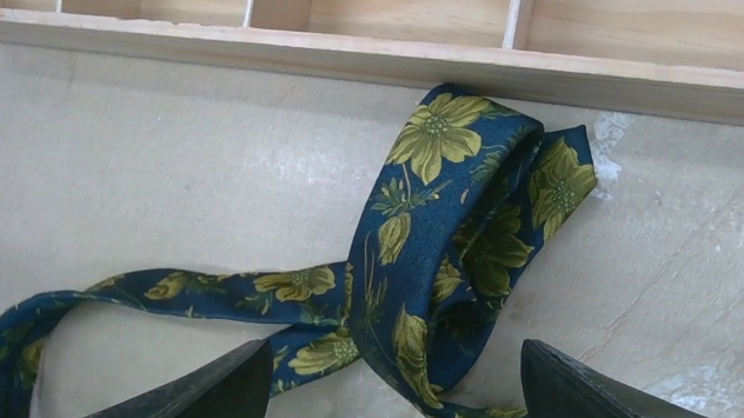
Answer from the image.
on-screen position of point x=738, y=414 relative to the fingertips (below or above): below
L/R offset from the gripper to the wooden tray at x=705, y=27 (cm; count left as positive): -13
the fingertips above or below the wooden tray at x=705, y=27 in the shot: below
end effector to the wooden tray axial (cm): 12
